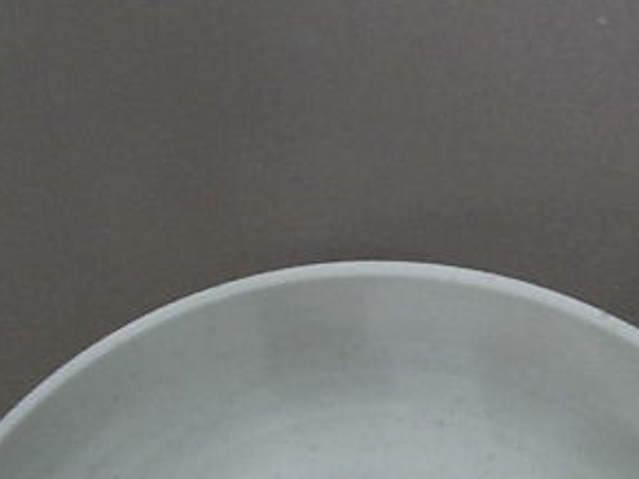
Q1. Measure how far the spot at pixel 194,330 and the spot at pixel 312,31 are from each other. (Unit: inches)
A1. About 3.1in, straight-line.

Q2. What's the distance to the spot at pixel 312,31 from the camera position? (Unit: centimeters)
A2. Depth: 23.7cm.

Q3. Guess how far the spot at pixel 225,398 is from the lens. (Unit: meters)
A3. Approximately 0.207m.

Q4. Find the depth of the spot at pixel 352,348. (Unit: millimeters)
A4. Close to 202mm.

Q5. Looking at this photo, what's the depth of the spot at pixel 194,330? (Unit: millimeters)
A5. The camera is 201mm from the spot at pixel 194,330.

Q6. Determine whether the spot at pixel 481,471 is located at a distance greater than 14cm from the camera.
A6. yes

